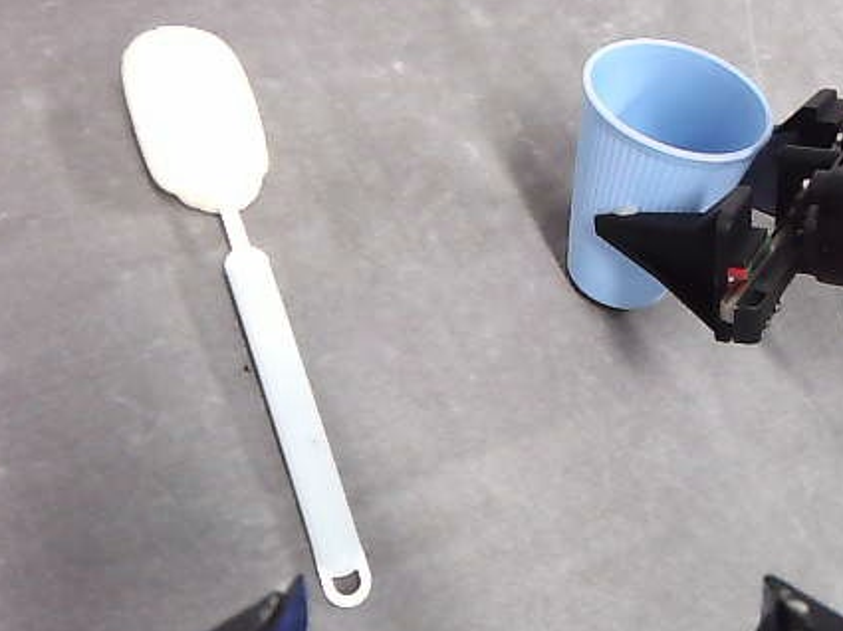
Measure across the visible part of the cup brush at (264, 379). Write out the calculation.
Actual size ~ 26.5 cm
Edges: (171, 27), (321, 592)
Size in pixels = sqrt((321 - 171)**2 + (592 - 27)**2) = 585 px
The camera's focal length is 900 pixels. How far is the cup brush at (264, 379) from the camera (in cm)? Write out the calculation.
Distance from the camera = focal length * actual size / size in pixels = 900 * 26.5 / 585 = 40.8 cm
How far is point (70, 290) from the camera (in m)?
0.394
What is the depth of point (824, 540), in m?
0.446
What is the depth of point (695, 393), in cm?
46.6
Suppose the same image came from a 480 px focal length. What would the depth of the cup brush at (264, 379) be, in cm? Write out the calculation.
Distance from the camera = focal length * actual size / size in pixels = 480 * 26.5 / 585 = 21.7 cm
